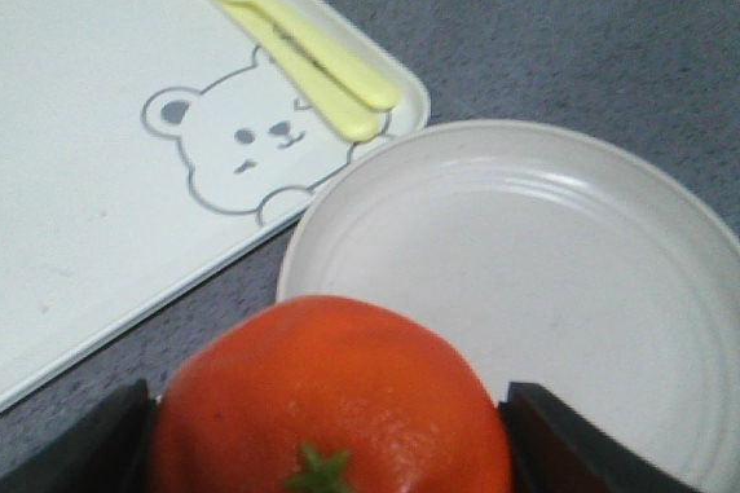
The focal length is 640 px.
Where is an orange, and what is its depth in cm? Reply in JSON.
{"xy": [330, 462], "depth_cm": 8.5}
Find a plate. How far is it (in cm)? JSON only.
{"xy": [580, 276], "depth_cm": 28.2}
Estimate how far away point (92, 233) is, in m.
0.276
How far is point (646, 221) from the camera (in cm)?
29.2
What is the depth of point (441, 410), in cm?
9.6
